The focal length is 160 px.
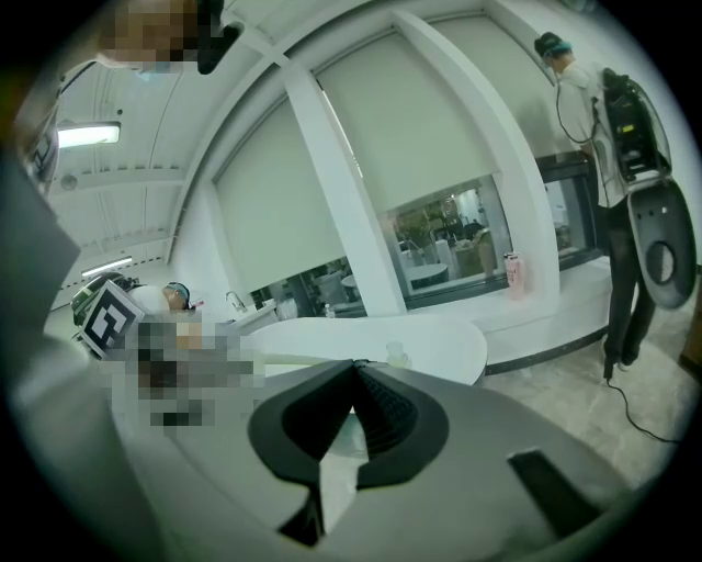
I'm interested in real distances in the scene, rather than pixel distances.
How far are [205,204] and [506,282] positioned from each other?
3.063m

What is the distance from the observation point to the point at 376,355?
958 mm

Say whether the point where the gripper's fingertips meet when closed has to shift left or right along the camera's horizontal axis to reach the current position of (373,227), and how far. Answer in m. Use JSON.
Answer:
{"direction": "right", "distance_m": 0.127}

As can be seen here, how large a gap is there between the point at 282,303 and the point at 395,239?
134.7 cm

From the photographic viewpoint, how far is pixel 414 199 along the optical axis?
0.860m

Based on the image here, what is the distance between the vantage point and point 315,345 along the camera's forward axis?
1081 mm

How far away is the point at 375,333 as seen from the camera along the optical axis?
95.3 centimetres

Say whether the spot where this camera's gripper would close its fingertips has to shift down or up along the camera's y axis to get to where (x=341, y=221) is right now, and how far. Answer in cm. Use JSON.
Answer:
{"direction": "up", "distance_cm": 39.0}

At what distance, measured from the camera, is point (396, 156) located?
82.9 cm

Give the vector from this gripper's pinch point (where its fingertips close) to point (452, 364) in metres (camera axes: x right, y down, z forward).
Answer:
(0.451, 0.326, 0.516)

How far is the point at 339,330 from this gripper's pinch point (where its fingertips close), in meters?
0.995

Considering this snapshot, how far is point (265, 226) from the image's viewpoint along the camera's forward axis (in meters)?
1.378

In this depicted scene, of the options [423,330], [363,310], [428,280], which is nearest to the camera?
[423,330]

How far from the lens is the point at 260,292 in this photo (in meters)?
1.915

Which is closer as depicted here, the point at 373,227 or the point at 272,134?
the point at 373,227

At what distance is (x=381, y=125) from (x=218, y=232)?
2.018 metres

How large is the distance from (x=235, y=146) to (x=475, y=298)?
2641 mm

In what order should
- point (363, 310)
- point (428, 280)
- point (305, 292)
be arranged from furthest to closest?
1. point (305, 292)
2. point (363, 310)
3. point (428, 280)

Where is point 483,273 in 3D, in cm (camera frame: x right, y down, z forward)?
(91.1, -3.8, 98.1)

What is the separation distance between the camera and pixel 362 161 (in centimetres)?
91.7

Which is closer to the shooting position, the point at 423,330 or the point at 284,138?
the point at 423,330

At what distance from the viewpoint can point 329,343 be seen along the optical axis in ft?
3.499

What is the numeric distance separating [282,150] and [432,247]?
1409mm

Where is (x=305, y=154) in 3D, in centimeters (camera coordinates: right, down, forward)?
(-34.5, -92.5, 103.4)

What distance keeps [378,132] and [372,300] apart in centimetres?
104.6

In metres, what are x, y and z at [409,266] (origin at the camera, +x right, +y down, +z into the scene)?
(0.426, -0.098, 1.190)

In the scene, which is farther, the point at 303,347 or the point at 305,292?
the point at 305,292
